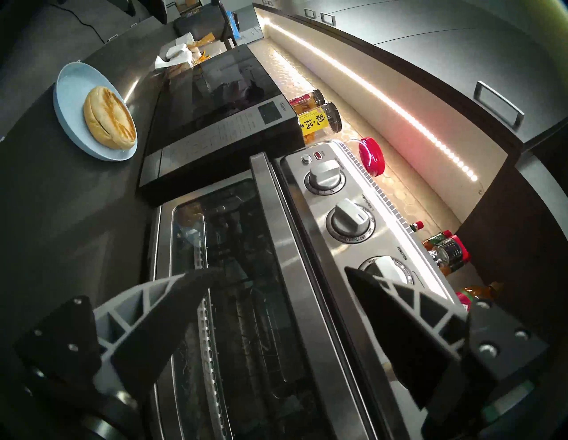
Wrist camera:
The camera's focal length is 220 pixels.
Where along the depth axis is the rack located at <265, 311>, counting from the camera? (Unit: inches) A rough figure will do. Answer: It's 8in away.
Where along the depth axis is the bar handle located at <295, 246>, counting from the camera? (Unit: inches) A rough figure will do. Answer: It's 7in away.
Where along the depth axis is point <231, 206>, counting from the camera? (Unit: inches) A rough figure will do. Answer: It's 12in away.
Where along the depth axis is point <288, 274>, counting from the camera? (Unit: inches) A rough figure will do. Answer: It's 6in away.
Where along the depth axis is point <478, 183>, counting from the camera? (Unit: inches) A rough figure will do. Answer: It's 17in away.
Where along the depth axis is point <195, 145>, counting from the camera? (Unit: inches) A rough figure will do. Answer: It's 14in away.
